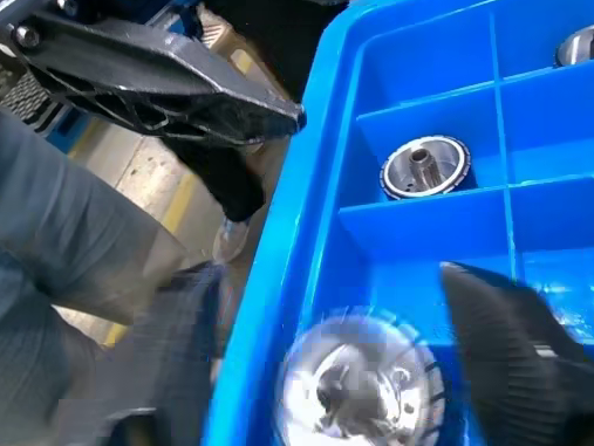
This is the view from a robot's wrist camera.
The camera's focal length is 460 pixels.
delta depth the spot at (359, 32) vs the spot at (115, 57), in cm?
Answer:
12.0 cm
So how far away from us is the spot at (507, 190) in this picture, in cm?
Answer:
14.6 cm
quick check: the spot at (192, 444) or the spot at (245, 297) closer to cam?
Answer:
the spot at (192, 444)
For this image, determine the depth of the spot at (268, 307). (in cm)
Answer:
14.2 cm
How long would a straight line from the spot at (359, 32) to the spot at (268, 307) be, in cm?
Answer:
14.4 cm
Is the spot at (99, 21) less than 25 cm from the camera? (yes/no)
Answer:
yes
